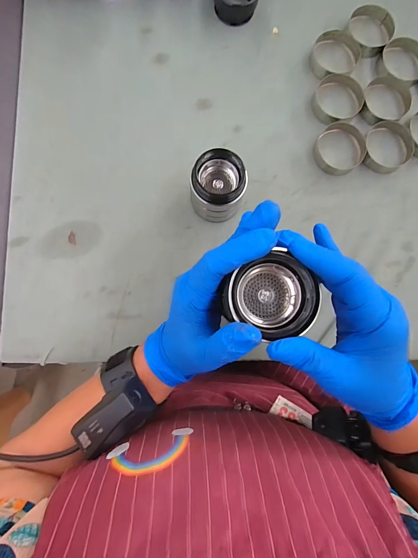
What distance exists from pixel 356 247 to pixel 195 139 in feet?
0.847

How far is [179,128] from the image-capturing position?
39.7 centimetres

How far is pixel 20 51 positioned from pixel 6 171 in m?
0.170

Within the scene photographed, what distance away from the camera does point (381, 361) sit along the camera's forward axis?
19.6cm

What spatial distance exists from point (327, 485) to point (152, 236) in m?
0.307

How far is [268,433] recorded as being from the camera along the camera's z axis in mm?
240

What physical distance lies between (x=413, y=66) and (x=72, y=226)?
0.521 metres

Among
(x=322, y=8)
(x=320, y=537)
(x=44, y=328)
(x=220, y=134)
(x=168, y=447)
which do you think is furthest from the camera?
(x=322, y=8)

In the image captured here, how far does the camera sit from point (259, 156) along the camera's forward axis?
15.89 inches

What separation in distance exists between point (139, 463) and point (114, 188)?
30.8cm

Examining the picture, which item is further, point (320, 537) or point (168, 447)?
point (168, 447)

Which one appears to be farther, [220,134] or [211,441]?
[220,134]

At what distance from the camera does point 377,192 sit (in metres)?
0.412

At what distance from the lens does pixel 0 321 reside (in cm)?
36.4

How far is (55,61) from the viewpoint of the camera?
399mm

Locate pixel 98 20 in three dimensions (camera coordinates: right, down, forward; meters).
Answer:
(-0.151, -0.355, 0.409)

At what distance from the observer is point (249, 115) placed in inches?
16.04

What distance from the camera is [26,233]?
14.71 inches

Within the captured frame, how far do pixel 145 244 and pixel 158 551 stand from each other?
297mm

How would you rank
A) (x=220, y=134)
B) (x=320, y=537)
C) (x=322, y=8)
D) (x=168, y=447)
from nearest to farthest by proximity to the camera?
(x=320, y=537), (x=168, y=447), (x=220, y=134), (x=322, y=8)

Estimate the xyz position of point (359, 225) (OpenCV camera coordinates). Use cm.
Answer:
(20.2, -7.2, 40.0)

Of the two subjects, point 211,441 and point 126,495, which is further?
point 211,441

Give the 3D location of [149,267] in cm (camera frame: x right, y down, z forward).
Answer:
(-7.6, -1.4, 38.1)
